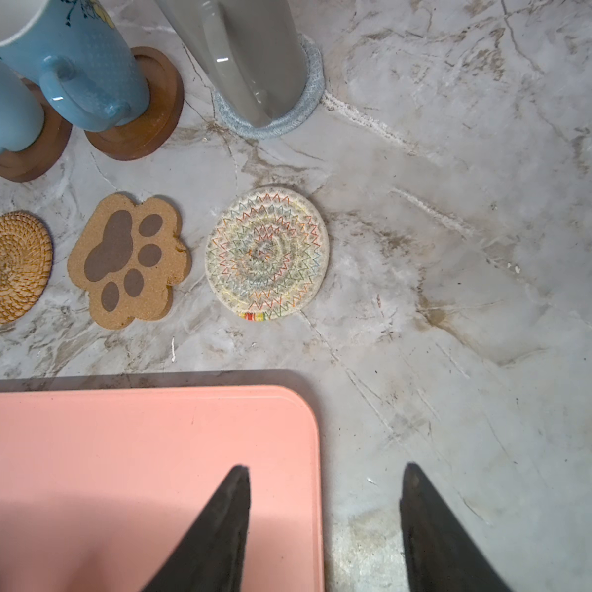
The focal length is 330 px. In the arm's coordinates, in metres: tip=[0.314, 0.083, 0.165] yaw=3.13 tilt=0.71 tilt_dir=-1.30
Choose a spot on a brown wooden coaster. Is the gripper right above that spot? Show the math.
Brown wooden coaster: pixel (28, 149)
Where the gripper would land: (375, 417)
Offset right in the image ~ -0.349 m
Offset up in the image ~ 0.234 m
Image right, in the arm's axes = (cos(yaw), sin(yaw)) = (cos(3.13), sin(3.13)) = (-1.000, 0.012)
Image up, in the arm's axes = (-sin(yaw), cos(yaw)) = (-0.012, -1.000)
Move = offset right * image right + offset up * image up = -0.349 * (-1.000, 0.012) + 0.234 * (-0.012, -1.000) = (0.346, -0.238) m
New position = tip + move = (0.314, 0.083) + (0.346, -0.238) = (0.660, -0.155) m
Distance to move = sqrt(0.346**2 + (-0.238)**2) = 0.420 m
Lined up (within 0.02 m)? 0.420 >= 0.02, so no
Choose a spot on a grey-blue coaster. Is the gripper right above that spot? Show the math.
Grey-blue coaster: pixel (311, 96)
Where the gripper would land: (375, 417)
Offset right in the image ~ -0.048 m
Offset up in the image ~ 0.242 m
Image right, in the arm's axes = (cos(yaw), sin(yaw)) = (cos(3.13), sin(3.13)) = (-1.000, 0.012)
Image up, in the arm's axes = (-sin(yaw), cos(yaw)) = (-0.012, -1.000)
Move = offset right * image right + offset up * image up = -0.048 * (-1.000, 0.012) + 0.242 * (-0.012, -1.000) = (0.045, -0.243) m
New position = tip + move = (0.314, 0.083) + (0.045, -0.243) = (0.359, -0.160) m
Distance to move = sqrt(0.045**2 + (-0.243)**2) = 0.247 m
Lined up (within 0.02 m)? 0.247 >= 0.02, so no
